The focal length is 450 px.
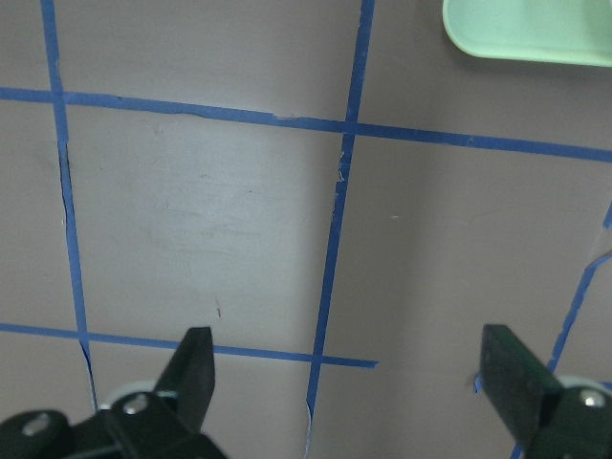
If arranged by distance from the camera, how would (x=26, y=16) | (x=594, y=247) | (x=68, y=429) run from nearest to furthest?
(x=68, y=429) < (x=26, y=16) < (x=594, y=247)

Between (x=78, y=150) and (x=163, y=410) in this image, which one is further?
(x=78, y=150)

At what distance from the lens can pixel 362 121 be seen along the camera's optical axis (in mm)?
367

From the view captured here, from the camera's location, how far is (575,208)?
15.44 inches

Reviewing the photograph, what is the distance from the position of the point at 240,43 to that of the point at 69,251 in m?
0.247

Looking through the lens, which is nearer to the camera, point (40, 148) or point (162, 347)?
point (40, 148)

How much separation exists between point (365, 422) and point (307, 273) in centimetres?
19.4

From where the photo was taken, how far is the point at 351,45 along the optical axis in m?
0.345

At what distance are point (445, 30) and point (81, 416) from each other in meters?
0.531

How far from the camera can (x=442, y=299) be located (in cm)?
42.9

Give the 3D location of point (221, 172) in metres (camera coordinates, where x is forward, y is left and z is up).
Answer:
(0.382, 0.079, 0.047)

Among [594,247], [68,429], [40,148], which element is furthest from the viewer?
[594,247]

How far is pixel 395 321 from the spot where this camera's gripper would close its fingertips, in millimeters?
293

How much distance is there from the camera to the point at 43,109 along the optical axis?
367 millimetres

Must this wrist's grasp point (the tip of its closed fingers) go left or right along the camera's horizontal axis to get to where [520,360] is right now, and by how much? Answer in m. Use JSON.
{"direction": "right", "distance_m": 0.043}

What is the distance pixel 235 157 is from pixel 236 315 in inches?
6.17

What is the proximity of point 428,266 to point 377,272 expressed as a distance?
48 millimetres

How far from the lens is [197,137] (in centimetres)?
37.2

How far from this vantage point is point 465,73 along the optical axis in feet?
1.152

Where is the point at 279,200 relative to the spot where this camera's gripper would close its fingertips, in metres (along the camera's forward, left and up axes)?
(0.233, 0.042, 0.063)

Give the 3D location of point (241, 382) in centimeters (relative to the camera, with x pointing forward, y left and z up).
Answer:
(47.1, 7.6, -16.3)

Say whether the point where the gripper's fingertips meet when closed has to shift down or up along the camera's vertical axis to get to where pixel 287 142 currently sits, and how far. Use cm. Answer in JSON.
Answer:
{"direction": "up", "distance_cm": 11.0}

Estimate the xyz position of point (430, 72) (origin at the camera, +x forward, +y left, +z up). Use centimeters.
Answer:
(35.1, -9.2, 12.2)

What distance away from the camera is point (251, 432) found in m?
0.499

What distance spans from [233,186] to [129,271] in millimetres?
133

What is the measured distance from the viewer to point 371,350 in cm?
45.2

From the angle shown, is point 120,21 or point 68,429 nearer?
point 68,429
